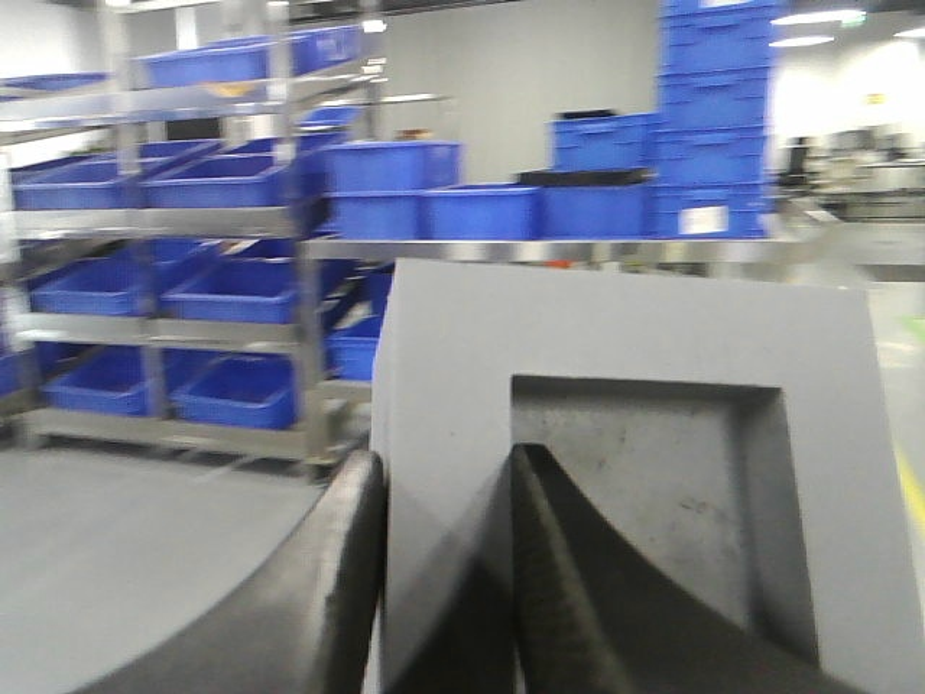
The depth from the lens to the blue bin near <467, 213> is 2.21 m.
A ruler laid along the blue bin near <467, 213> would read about 0.37 m.
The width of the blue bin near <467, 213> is 0.16 m.
